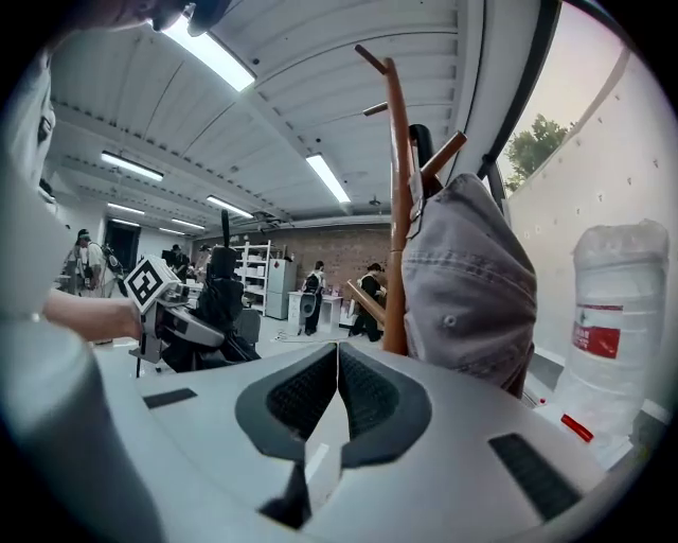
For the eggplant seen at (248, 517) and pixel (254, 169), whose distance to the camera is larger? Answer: can't see any eggplant
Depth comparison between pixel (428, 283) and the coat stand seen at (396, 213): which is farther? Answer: the coat stand seen at (396, 213)
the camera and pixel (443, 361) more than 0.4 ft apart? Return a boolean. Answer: false
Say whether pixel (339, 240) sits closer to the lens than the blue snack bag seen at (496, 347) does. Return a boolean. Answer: not in the image
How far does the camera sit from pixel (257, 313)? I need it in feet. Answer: 5 ft
